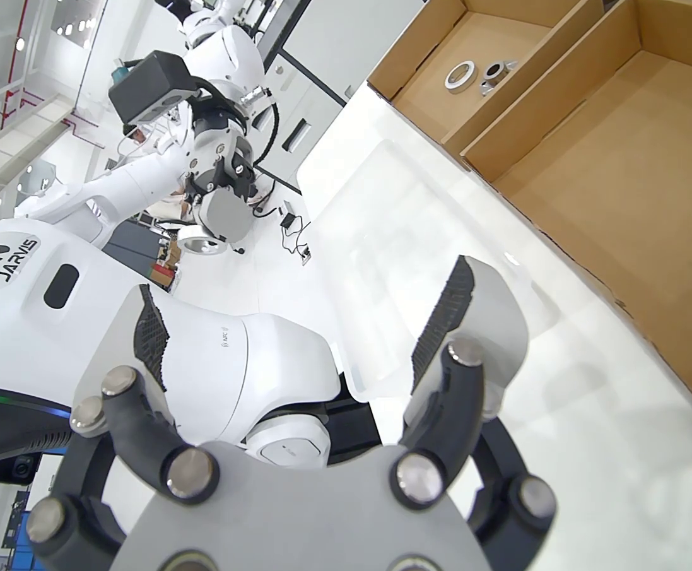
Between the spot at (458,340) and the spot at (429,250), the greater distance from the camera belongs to the spot at (429,250).
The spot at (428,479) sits 5.8 centimeters from the camera.
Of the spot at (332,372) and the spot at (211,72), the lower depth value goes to the spot at (211,72).
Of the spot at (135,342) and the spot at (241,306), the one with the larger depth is the spot at (241,306).
